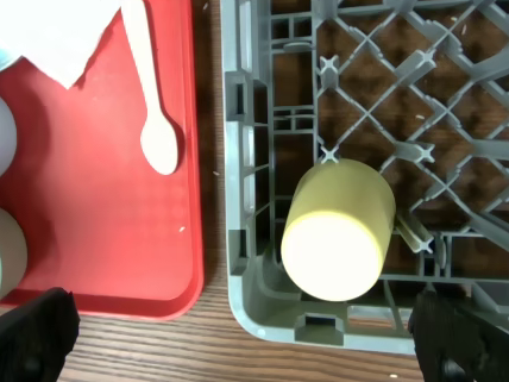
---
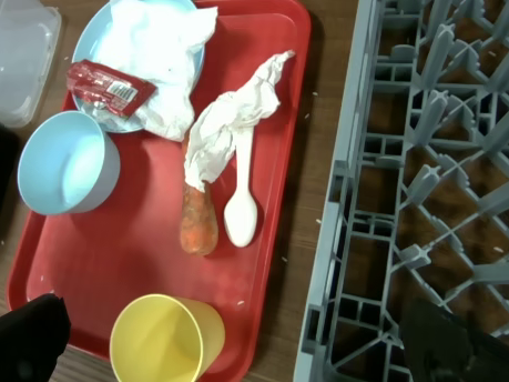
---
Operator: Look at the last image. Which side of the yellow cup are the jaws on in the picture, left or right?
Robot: right
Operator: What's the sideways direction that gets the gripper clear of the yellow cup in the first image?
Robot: left
